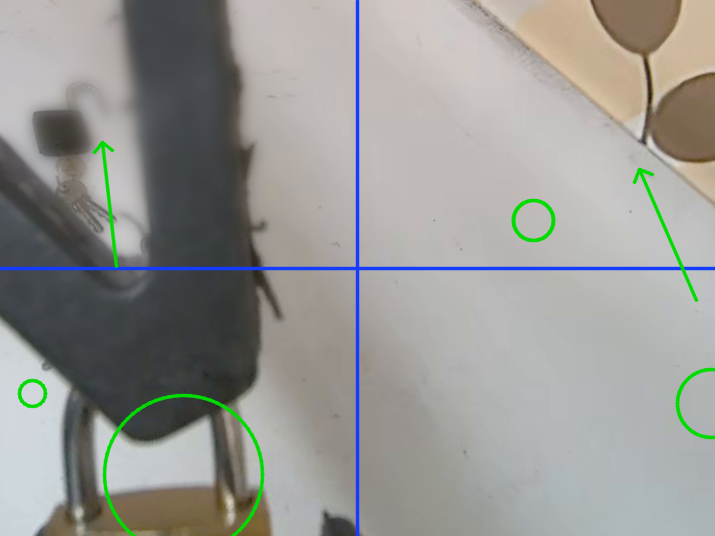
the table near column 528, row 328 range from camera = 0.477 m
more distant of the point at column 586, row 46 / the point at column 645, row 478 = the point at column 586, row 46
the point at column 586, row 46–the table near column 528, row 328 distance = 0.311 m
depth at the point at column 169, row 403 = 0.072 m
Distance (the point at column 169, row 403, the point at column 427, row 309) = 0.388 m
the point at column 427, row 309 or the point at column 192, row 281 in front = the point at column 192, row 281
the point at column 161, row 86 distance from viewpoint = 0.065 m
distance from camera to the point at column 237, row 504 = 0.079 m
